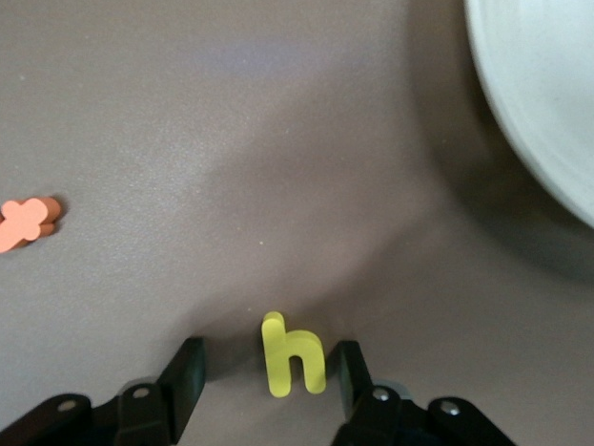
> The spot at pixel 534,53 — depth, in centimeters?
Seen from the camera, the spot at pixel 534,53 lies at a depth of 12.7 centimeters.
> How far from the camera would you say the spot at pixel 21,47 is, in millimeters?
From where the picture was taken, the spot at pixel 21,47 is about 137 millimeters away.
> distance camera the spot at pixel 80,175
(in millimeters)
The spot at pixel 80,175 sits 143 millimeters from the camera.
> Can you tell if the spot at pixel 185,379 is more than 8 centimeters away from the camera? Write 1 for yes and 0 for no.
1
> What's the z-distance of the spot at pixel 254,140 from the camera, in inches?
From the lens, the spot at pixel 254,140 is about 5.5 inches away.
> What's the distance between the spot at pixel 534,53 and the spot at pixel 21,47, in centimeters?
The distance separating the spot at pixel 534,53 and the spot at pixel 21,47 is roughly 18.6 centimeters.
